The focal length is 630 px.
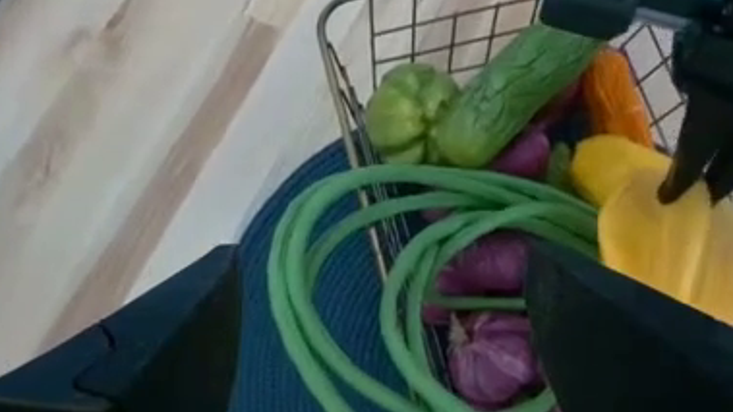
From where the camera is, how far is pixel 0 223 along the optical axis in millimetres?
428

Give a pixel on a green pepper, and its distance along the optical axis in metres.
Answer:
(410, 107), 0.340 metres

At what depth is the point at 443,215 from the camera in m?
0.317

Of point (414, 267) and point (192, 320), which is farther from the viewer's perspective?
point (414, 267)

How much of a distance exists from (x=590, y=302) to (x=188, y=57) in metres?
0.432

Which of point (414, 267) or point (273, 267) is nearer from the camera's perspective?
point (273, 267)

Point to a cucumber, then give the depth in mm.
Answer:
(523, 91), 325 mm

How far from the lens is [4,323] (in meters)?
0.408

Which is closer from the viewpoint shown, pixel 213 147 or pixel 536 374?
pixel 536 374

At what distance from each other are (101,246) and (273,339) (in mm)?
137

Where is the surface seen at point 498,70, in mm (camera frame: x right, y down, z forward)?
(67, -70, 325)

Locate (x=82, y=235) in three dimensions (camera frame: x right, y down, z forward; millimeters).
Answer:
(-198, 20, 425)

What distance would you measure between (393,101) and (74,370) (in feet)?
0.967

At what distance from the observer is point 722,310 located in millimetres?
289

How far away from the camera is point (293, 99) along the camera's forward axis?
1.492ft

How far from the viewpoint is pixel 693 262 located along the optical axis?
290 mm

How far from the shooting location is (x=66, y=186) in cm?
43.5

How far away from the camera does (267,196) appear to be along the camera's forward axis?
0.434 m

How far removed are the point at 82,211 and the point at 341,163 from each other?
0.186 metres
